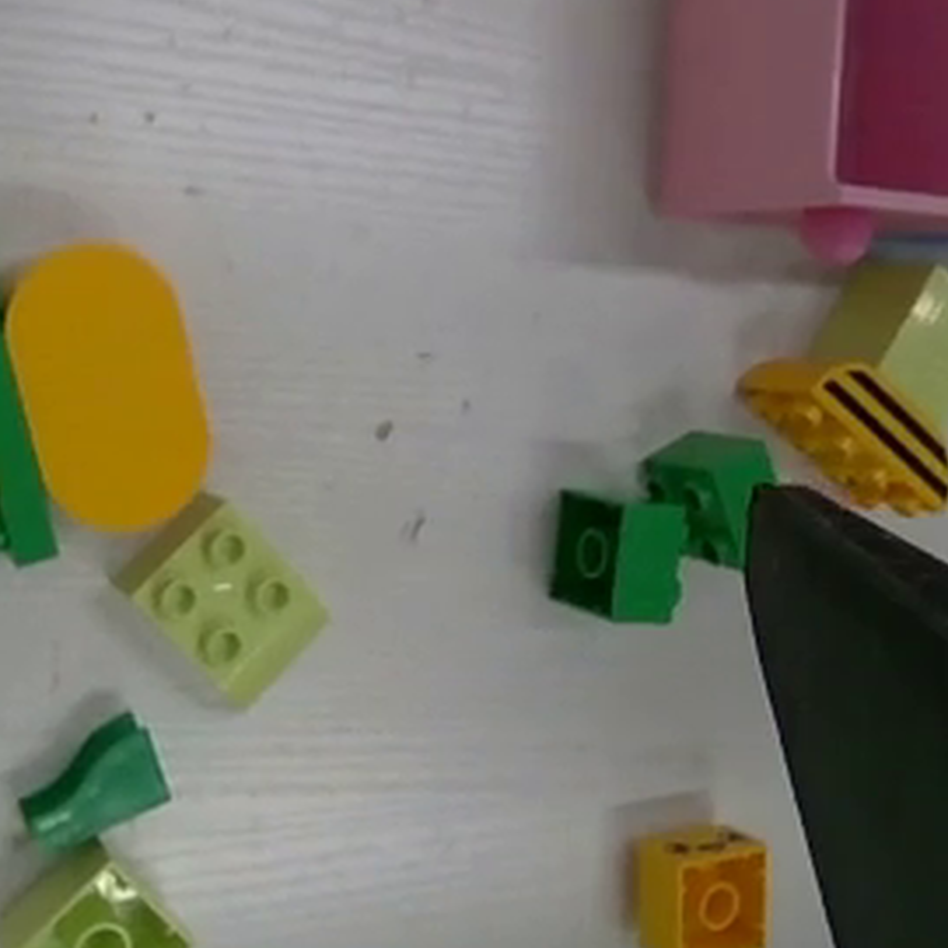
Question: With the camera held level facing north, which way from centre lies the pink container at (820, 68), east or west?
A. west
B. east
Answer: B

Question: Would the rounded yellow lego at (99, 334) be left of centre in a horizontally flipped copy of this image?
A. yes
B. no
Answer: B

